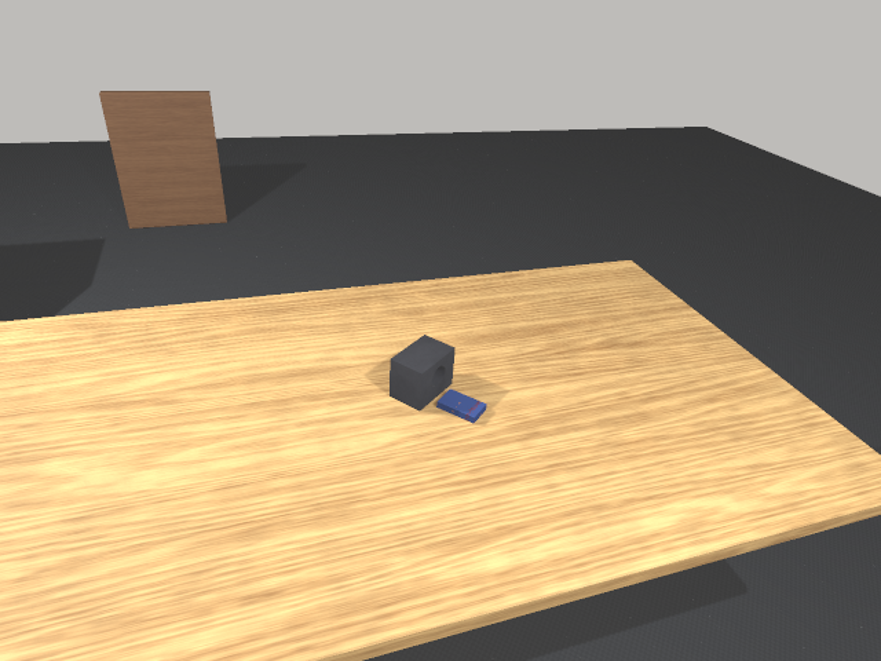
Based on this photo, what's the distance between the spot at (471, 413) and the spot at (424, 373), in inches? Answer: About 4.1 inches.
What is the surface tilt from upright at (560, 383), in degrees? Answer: About 90 degrees.
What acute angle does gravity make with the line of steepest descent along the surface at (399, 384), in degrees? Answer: About 0 degrees.
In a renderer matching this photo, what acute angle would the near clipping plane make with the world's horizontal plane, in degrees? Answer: About 58 degrees.
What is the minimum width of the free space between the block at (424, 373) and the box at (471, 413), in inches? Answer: About 0.6 inches.
